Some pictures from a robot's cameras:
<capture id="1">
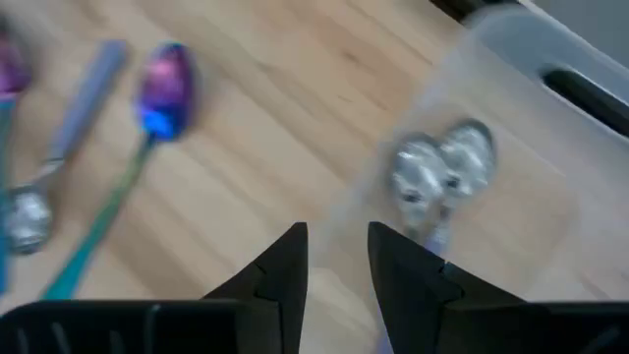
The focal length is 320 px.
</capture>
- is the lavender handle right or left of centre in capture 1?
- left
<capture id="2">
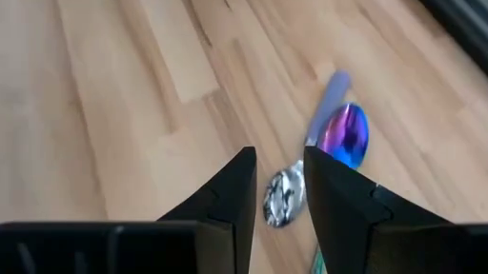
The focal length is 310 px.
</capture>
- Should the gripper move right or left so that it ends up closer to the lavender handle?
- right
